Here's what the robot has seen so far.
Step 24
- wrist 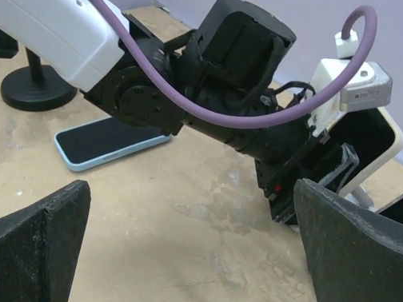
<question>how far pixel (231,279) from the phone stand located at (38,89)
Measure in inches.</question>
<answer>About 15.5 in.</answer>
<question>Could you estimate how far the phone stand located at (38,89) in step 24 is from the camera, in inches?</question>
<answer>About 20.5 in.</answer>
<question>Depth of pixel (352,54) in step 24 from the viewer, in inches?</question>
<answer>Maybe 11.7 in.</answer>
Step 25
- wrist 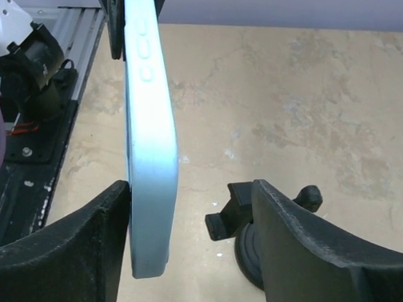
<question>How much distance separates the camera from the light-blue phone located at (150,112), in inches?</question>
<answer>3.7 in.</answer>
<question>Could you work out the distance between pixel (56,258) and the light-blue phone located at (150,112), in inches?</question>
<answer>It's about 1.7 in.</answer>
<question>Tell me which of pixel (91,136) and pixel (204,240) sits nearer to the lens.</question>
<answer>It's pixel (204,240).</answer>
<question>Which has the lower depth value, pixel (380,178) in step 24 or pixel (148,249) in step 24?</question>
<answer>It looks like pixel (148,249) in step 24 is nearer.</answer>
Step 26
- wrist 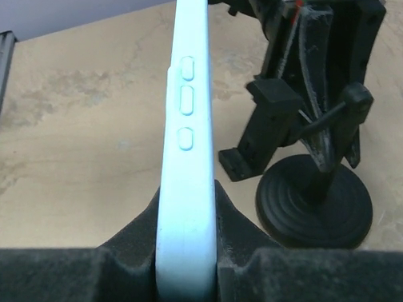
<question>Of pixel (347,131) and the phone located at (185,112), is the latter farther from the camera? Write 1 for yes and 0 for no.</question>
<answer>0</answer>
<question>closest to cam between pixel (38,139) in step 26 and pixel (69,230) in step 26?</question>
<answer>Pixel (69,230) in step 26 is nearer the lens.</answer>
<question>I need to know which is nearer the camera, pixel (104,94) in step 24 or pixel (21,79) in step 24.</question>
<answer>Pixel (104,94) in step 24, by the look of it.</answer>
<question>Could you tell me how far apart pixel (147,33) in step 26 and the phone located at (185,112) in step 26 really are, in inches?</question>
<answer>I get 22.2 in.</answer>
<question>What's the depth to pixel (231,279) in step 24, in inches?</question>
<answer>Looks like 14.2 in.</answer>
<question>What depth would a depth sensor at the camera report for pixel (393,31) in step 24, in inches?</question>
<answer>19.8 in from the camera.</answer>
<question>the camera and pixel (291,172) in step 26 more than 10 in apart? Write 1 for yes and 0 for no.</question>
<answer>1</answer>
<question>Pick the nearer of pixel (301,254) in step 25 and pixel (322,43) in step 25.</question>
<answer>Pixel (301,254) in step 25, by the look of it.</answer>
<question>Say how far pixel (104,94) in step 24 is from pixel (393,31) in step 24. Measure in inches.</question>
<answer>Somewhere around 17.5 in.</answer>
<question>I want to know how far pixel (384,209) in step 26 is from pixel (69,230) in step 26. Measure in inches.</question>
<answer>Close to 13.0 in.</answer>
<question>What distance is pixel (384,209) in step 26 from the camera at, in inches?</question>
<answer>About 13.6 in from the camera.</answer>
